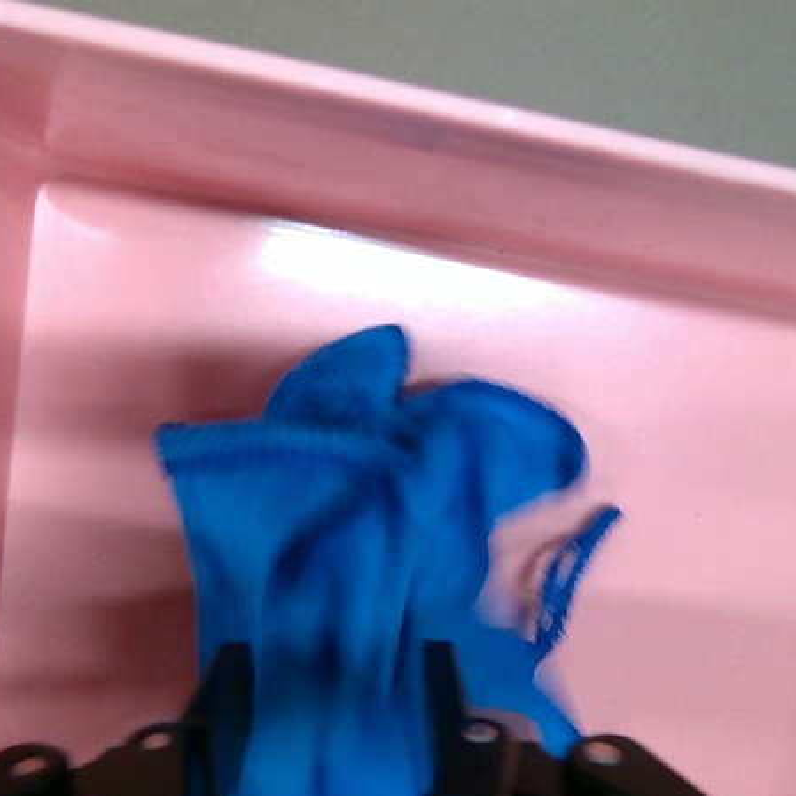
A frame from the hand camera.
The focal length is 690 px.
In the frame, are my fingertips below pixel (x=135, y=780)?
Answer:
No.
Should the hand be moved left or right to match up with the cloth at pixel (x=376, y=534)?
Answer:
I'm going with right.
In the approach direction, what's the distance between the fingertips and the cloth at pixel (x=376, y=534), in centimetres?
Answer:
Roughly 1.0cm.
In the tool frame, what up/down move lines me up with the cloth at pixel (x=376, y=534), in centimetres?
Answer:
Shift 3.2cm up.
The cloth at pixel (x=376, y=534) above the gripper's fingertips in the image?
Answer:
Yes.
